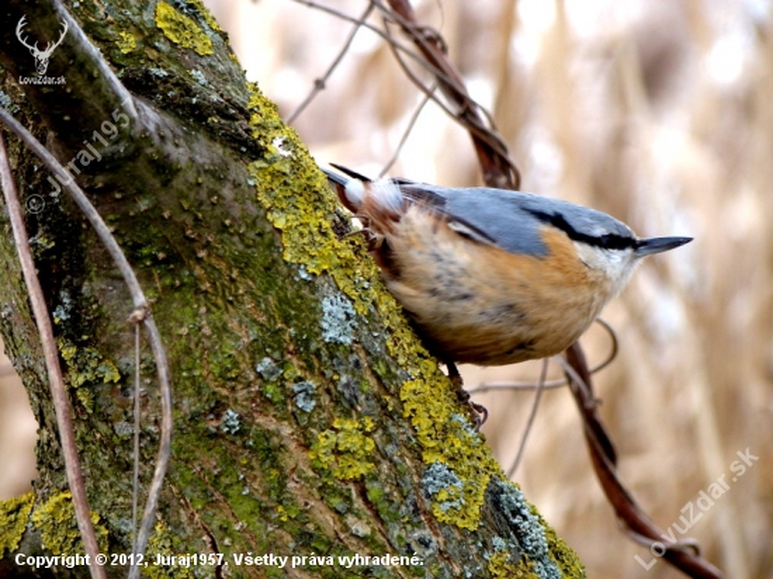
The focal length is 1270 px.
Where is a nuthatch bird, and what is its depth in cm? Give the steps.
Position in the image: (492, 263)
Opposite edges: (340, 198), (619, 291)
Span in pixels = sqrt((619 - 340)^2 + (291 - 198)^2) = 294 px
Physical span ≈ 10.8 cm
Distance = focal length * physical span / span in pixels = 1270 * 10.8 / 294 = 46.7 cm
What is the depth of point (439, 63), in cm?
53.8
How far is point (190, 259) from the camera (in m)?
0.359
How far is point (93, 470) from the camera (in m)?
0.365
